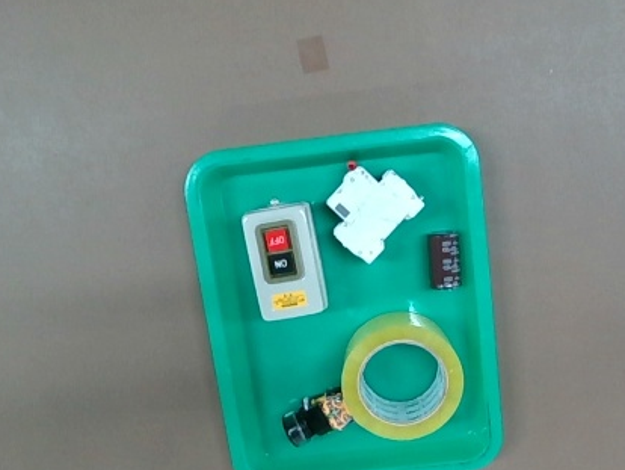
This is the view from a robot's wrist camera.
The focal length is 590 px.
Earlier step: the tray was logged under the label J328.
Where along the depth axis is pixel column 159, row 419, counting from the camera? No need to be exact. around 596 mm
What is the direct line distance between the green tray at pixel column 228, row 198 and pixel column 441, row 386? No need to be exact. around 265 mm
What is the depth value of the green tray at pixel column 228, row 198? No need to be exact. around 560 mm
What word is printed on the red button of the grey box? OFF
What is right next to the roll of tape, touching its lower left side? A black knob-like part
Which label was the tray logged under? The tray was logged under the label J328.
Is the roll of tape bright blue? No, it's yellowish and clear.
